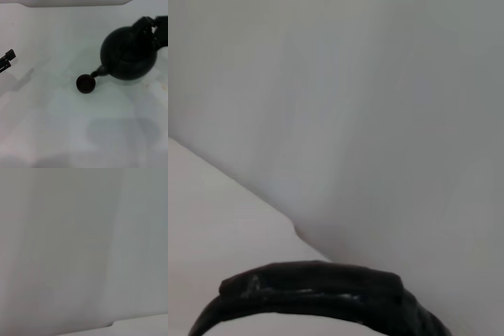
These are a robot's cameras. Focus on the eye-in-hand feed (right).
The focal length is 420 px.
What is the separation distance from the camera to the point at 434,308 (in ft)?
1.627

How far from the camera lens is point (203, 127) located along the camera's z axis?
2.590ft

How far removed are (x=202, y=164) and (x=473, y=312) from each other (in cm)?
52.7

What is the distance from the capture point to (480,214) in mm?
452

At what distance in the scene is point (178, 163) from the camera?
2.462ft

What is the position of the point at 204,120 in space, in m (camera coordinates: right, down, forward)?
(-0.245, -0.088, 0.786)

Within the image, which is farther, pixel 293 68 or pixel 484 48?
pixel 293 68

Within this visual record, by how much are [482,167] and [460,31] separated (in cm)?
14.3

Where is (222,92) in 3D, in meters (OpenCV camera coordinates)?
(-0.198, -0.131, 0.740)

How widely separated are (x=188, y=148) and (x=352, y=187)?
1.357 feet

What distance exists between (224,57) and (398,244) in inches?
17.24

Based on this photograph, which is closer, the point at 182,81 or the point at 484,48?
the point at 484,48

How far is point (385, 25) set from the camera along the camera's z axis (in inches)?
19.94

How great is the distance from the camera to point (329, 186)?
591mm

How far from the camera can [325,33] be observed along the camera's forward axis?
57.0 cm

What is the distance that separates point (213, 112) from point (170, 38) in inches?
7.95

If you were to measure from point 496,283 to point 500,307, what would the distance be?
0.024m

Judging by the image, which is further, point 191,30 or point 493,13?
point 191,30

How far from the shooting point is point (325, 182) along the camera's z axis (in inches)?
23.47

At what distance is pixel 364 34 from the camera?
0.528 meters

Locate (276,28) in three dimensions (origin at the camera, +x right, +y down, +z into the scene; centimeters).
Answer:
(-8.9, -20.6, 63.2)
